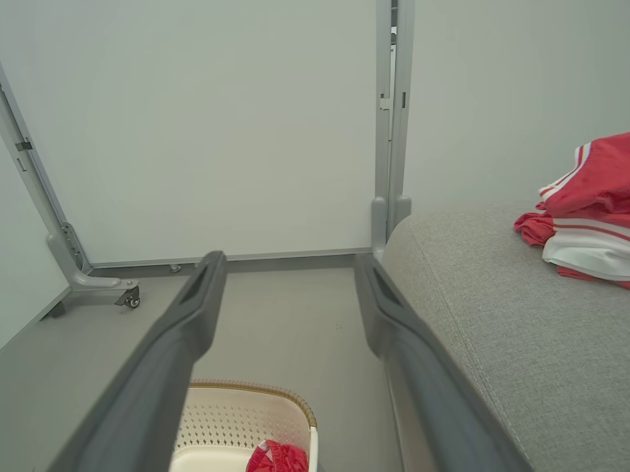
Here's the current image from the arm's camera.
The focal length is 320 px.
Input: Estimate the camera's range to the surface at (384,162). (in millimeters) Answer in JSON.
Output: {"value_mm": 874}
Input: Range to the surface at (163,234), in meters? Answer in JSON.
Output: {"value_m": 0.962}
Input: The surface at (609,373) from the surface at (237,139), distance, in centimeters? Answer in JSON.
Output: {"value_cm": 80.5}
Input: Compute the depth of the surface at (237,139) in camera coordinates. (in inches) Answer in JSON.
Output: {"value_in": 33.0}
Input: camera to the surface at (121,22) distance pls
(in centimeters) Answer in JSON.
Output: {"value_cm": 70.0}
